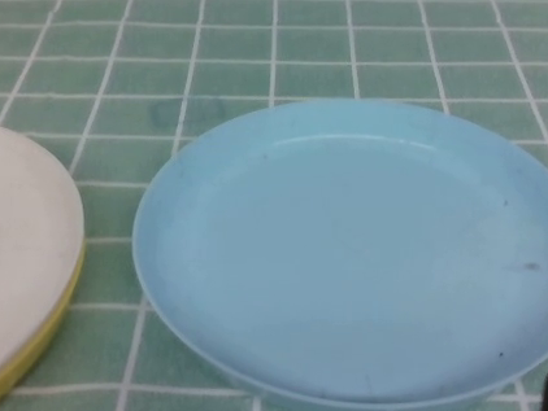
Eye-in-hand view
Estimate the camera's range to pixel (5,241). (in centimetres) 34.2 centimetres
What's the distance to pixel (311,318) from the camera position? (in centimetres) 31.4 centimetres
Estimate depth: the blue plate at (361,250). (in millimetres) 342 millimetres
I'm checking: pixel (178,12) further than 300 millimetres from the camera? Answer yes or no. Yes
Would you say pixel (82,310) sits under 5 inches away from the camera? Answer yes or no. No
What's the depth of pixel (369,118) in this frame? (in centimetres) 40.2 centimetres
